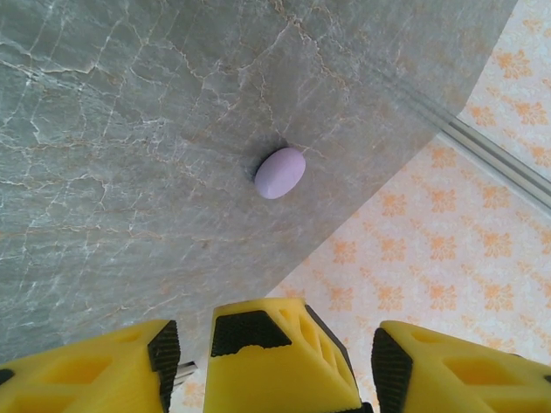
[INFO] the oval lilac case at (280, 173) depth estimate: 28.0 centimeters
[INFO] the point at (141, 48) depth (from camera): 14.7 centimeters
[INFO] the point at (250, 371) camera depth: 10.3 centimeters
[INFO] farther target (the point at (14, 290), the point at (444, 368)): The point at (14, 290)
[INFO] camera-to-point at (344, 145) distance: 38.4 centimeters
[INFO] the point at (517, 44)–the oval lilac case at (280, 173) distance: 43.4 centimeters
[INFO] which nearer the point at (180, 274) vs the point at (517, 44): The point at (180, 274)
